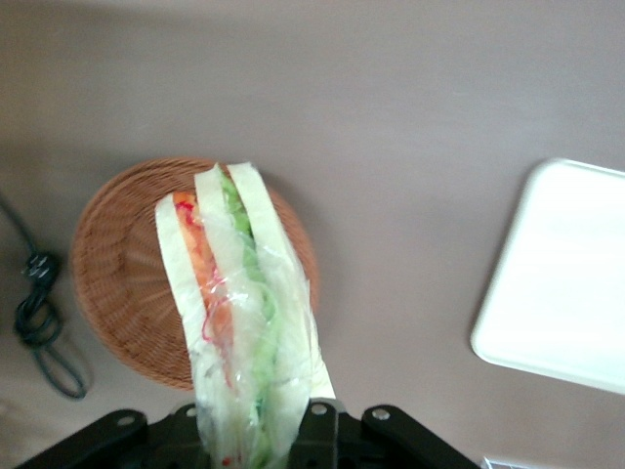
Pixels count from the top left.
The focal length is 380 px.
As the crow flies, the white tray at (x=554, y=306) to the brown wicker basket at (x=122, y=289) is 55.1 cm.
